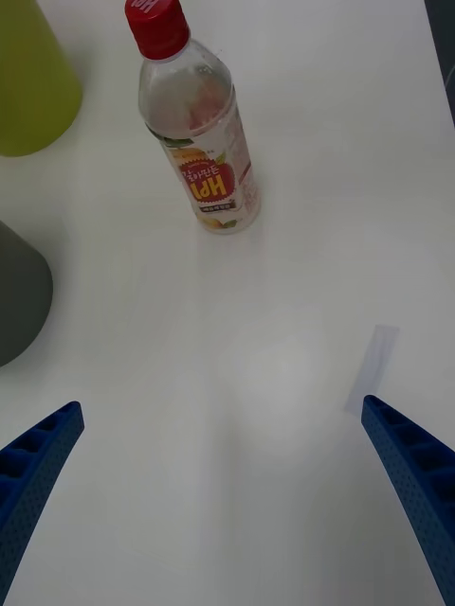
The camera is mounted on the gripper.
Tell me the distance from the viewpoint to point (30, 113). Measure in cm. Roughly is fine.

I'd estimate 43 cm.

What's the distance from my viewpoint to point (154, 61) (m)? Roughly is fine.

The depth is 0.22 m.

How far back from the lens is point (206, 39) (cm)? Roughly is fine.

Roughly 47 cm from the viewpoint.

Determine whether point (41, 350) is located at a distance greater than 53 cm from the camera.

No

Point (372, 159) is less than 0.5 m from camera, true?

Yes

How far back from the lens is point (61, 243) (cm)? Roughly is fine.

Its depth is about 43 cm.

